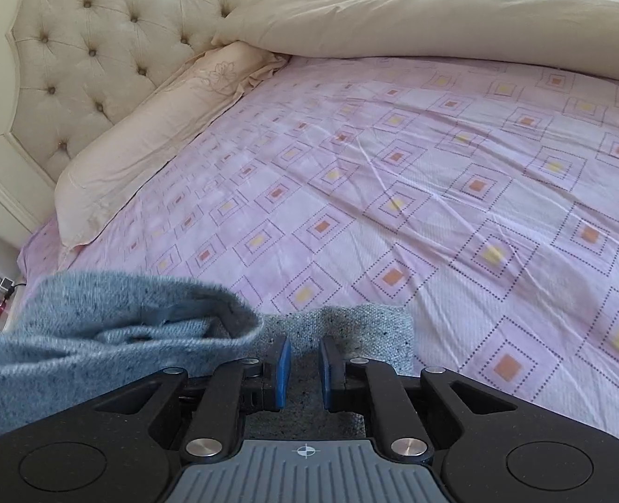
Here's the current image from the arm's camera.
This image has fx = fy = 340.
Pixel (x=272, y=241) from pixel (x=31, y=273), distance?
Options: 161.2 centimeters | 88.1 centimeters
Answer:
88.1 centimeters
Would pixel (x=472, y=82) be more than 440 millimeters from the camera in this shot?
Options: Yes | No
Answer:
No
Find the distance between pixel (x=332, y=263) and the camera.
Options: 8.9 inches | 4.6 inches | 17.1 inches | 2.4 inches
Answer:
8.9 inches
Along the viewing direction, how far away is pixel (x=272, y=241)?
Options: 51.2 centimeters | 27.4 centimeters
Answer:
27.4 centimeters
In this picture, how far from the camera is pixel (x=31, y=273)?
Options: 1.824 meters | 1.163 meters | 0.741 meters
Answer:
0.741 meters
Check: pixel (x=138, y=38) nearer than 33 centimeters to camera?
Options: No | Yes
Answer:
No
